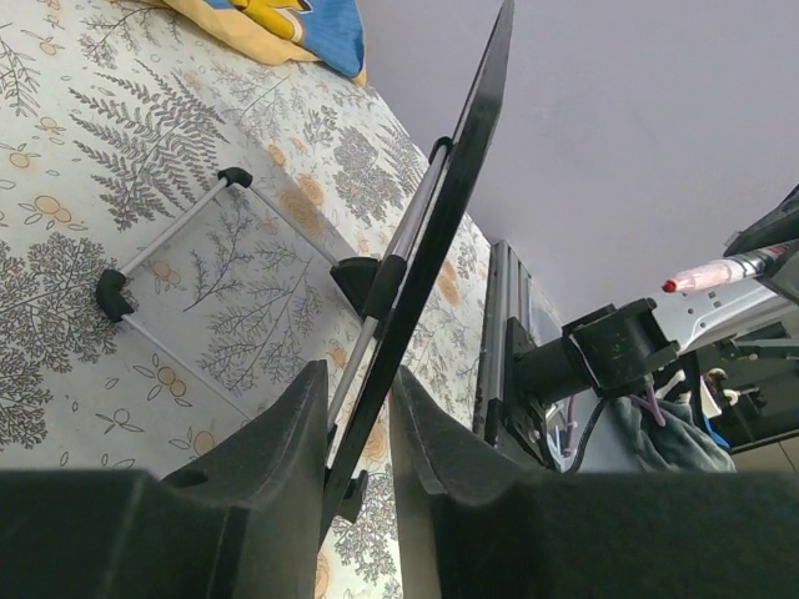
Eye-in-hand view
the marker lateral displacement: Right 13cm.
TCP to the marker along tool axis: 5cm.
